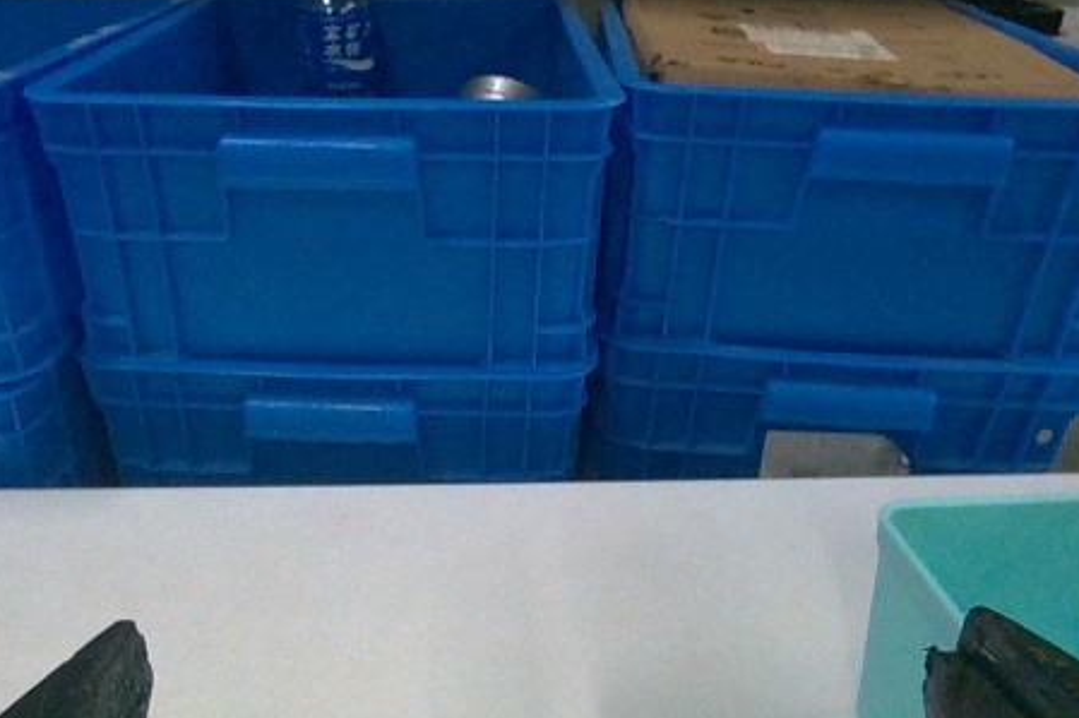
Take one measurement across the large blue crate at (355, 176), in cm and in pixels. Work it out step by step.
Real span ≈ 29.1 cm
Edges: (60, 174), (601, 179)
Span in pixels = √((601 - 60)² + (179 - 174)²) = 541 px
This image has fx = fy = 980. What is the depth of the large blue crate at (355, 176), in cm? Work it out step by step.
Distance = focal length × real span / span in pixels = 980 × 29.1 / 541 = 52.7 cm
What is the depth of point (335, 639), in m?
0.460
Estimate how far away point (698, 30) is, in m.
0.718
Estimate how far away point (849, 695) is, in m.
0.429
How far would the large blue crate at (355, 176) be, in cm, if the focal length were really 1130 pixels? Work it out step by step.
Distance = focal length × real span / span in pixels = 1130 × 29.1 / 541 = 60.8 cm
